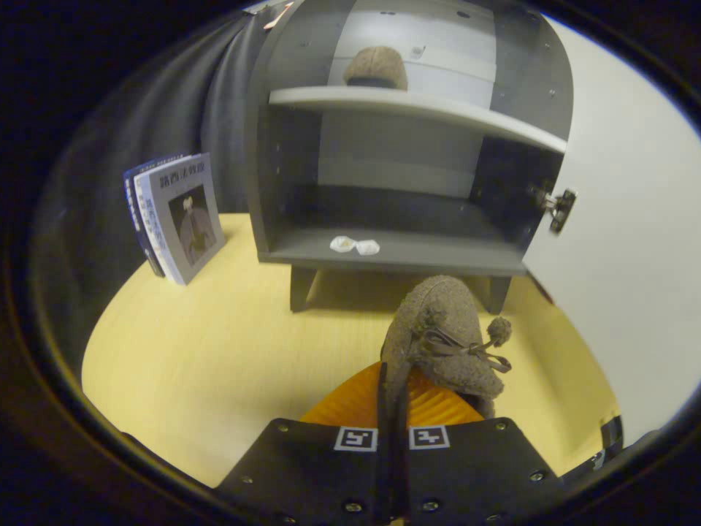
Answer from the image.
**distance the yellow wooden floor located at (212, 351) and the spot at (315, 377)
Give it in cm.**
Approximately 15.7 centimetres

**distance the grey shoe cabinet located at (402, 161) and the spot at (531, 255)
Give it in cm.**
Approximately 33.4 centimetres

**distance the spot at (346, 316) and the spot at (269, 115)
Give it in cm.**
Approximately 31.7 centimetres

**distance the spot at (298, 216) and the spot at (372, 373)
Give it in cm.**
Approximately 27.2 centimetres

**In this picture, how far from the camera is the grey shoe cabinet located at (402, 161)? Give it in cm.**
Approximately 44.8 centimetres

